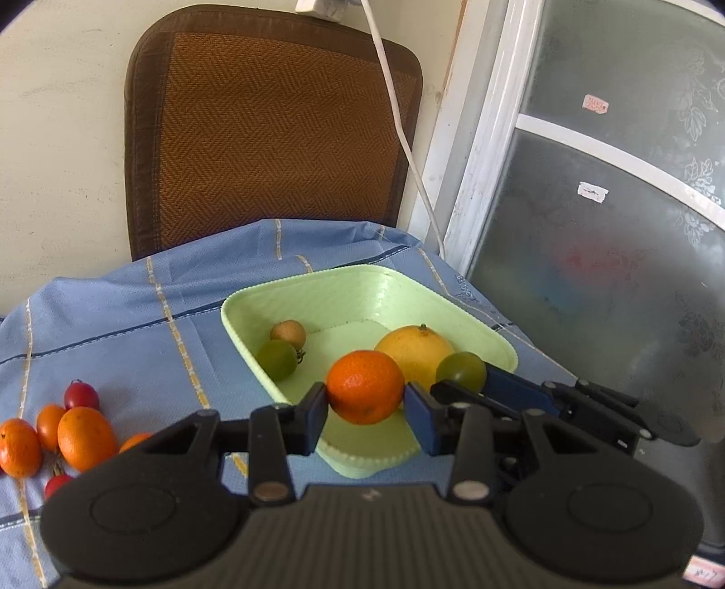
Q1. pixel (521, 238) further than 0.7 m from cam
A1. nope

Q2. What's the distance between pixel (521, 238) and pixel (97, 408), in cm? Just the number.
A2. 50.9

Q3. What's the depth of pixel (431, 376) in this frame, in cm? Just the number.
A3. 20.2

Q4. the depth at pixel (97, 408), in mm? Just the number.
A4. 162

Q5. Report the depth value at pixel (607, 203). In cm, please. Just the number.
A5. 32.1

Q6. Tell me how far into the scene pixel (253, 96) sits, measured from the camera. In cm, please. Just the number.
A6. 27.2

